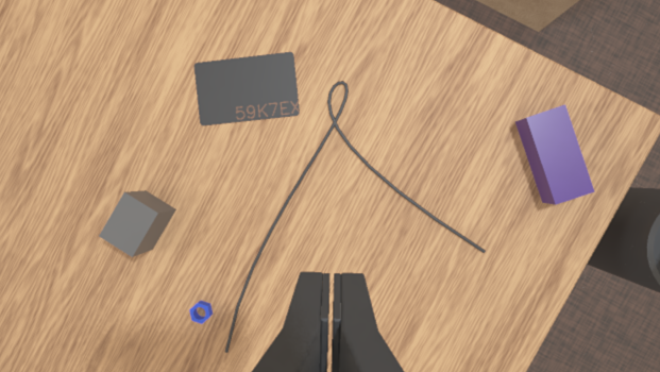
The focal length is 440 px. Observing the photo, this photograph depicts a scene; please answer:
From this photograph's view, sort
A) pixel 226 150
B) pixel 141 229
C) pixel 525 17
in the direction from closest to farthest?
pixel 141 229, pixel 226 150, pixel 525 17

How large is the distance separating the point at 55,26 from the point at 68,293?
0.765 ft

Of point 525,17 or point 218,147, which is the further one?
point 525,17

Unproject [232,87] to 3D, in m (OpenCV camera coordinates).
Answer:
(-0.083, -0.083, 0.377)

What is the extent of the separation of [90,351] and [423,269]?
29.9 centimetres

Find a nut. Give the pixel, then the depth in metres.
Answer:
(197, 316), 0.380 metres

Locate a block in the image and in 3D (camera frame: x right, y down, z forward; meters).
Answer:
(137, 222), at (-0.151, 0.029, 0.348)

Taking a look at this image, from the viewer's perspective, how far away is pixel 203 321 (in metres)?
0.375

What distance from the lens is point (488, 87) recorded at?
36.5 cm

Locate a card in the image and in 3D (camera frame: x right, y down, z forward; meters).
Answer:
(247, 88), at (-0.070, -0.082, 0.376)

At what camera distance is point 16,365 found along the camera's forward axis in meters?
0.395

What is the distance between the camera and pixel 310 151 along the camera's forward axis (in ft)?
1.230

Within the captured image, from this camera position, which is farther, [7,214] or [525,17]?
[525,17]

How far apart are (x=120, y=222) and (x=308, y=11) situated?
230mm

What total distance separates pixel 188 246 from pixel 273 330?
0.337 ft

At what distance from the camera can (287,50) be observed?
37.4cm

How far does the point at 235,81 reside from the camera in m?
0.376

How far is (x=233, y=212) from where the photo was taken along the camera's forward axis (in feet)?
1.247

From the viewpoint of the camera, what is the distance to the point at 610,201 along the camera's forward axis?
362mm

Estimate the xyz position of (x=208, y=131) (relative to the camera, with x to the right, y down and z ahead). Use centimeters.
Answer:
(-10.4, -4.7, 38.0)
